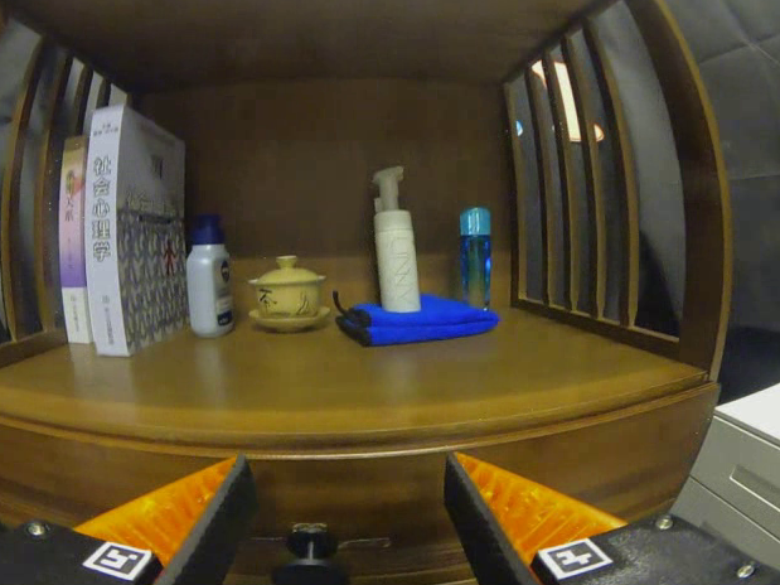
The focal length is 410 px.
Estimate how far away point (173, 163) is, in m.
0.474
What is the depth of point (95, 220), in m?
0.341
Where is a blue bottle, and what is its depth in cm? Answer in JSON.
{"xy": [475, 254], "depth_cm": 49.4}
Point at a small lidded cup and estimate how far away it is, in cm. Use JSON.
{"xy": [287, 296], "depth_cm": 43.0}
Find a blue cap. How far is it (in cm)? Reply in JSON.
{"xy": [208, 230], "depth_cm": 44.9}
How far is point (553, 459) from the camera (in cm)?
16.7
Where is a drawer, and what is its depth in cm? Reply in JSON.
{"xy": [349, 506], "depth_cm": 16.0}
